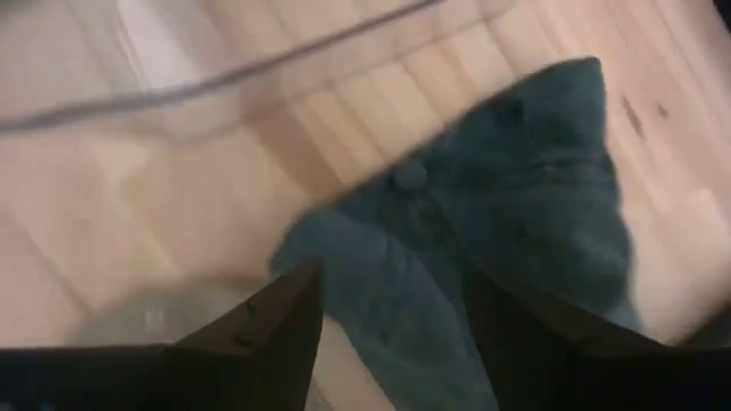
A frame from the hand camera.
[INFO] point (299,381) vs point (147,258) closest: point (299,381)
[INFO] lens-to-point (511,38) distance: 0.22 m
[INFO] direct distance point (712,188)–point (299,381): 0.31 m
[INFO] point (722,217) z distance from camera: 0.26 m
